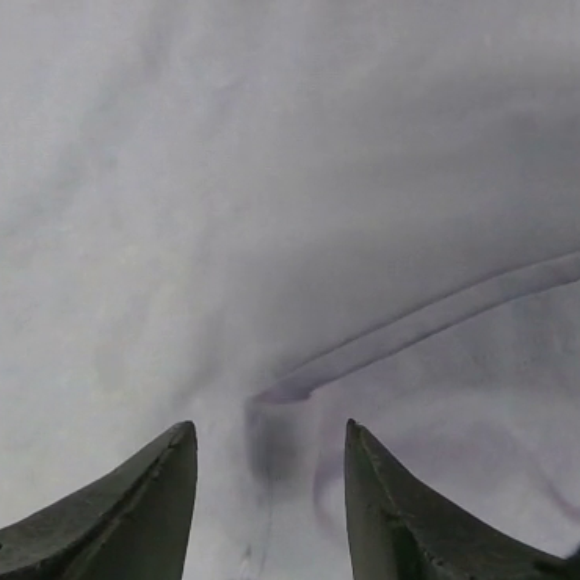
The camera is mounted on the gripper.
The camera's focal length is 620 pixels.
1. Left or right of the claw is the cloth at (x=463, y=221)?
Relative to the gripper, the cloth is on the right.
2. would 1.3 inches of forward travel leave the gripper short of the cloth
Yep
